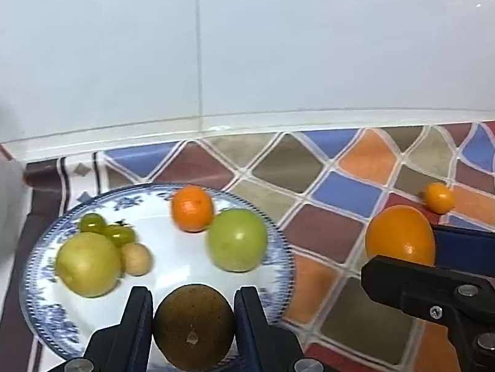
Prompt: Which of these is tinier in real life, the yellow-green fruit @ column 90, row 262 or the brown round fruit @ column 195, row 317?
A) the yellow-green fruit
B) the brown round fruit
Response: B)

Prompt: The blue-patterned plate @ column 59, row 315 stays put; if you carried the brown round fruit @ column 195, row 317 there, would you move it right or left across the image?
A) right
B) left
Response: B)

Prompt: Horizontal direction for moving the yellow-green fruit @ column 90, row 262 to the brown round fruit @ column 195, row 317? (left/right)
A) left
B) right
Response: B)

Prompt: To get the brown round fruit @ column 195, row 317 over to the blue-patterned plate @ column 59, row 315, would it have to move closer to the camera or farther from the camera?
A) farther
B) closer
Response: A)

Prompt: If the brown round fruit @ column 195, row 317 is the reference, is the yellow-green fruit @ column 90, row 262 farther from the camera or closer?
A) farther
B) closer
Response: A)

